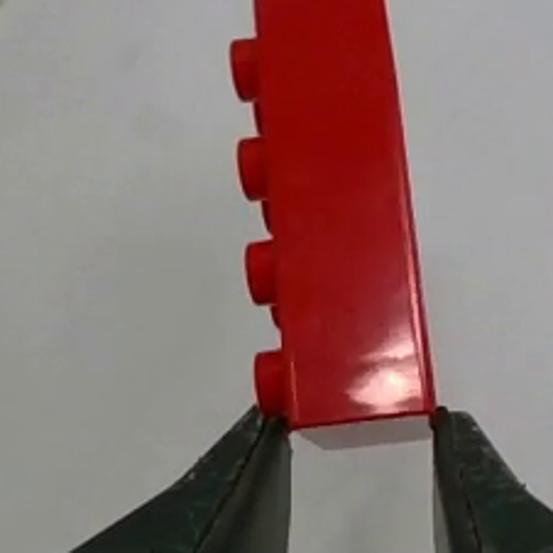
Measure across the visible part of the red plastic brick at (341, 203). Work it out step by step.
Physical size ≈ 2.0 cm
Opposite edges: (265, 213), (408, 196)
Size in pixels = √((408 − 265)² + (213 − 196)²) = 144 px
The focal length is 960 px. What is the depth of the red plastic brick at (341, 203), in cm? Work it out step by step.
Distance = focal length × physical size / size in pixels = 960 × 2.0 / 144 = 13.3 cm
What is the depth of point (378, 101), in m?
0.13
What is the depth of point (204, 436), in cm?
24.9
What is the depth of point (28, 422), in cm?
26.3
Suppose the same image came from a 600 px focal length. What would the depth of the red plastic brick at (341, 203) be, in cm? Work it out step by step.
Distance = focal length × physical size / size in pixels = 600 × 2.0 / 144 = 8.3 cm
